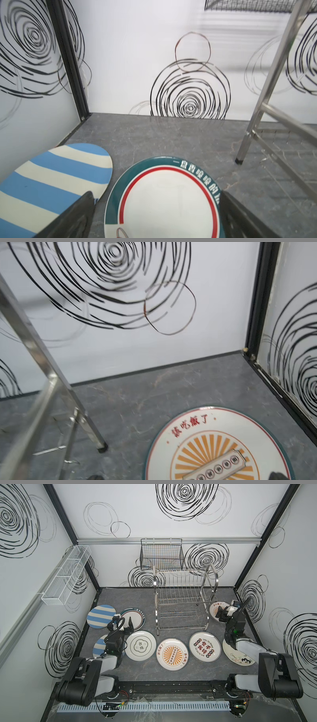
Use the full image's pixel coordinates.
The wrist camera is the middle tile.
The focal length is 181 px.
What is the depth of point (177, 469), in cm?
26.5
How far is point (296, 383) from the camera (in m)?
0.391
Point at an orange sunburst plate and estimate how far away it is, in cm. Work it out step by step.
Pixel: (212, 464)
Edges: (144, 474), (292, 474)
Size in the image = 292 - 144 = 148 px
True size ≈ 19.6 cm
Depth = focal length × true size / size in the image = 181 × 19.6 / 148 = 24.0 cm
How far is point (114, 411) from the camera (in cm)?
36.5
